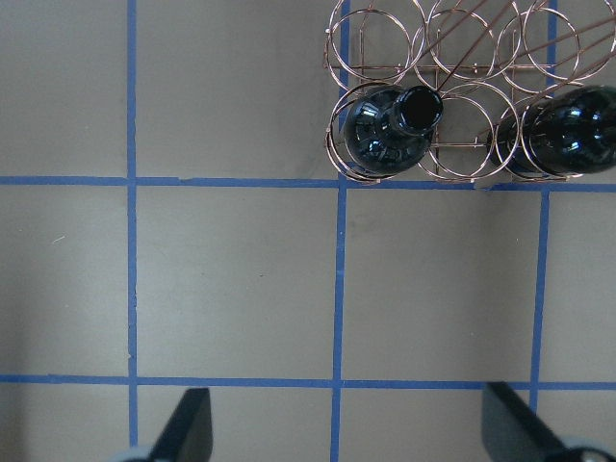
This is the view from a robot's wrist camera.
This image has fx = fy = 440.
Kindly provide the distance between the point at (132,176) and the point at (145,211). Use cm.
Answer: 4.3
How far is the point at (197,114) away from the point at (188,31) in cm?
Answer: 9.3
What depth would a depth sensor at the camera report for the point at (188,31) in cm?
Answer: 50.4
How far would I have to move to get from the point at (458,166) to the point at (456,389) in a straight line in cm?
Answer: 26.7
